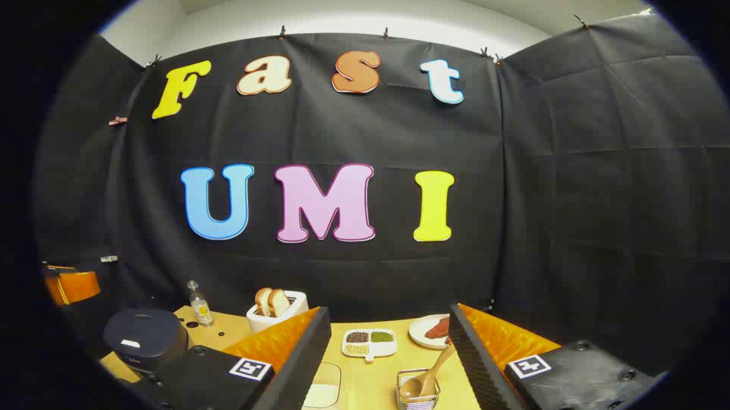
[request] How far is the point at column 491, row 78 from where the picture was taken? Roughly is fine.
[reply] 1.00 metres from the camera.
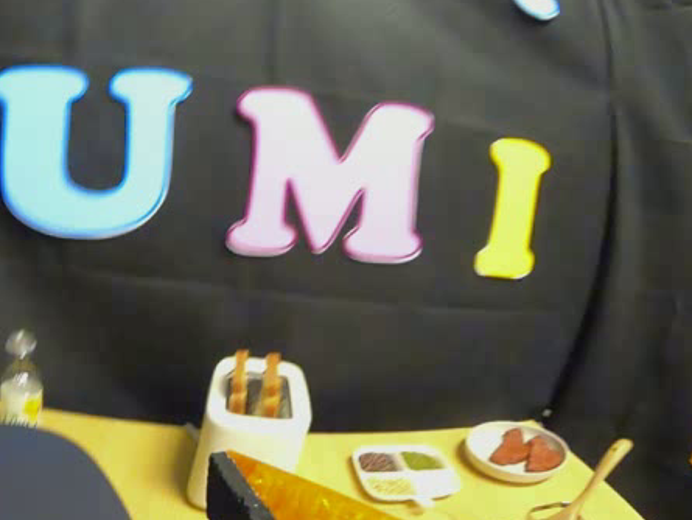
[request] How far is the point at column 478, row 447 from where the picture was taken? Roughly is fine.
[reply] 0.80 metres from the camera.
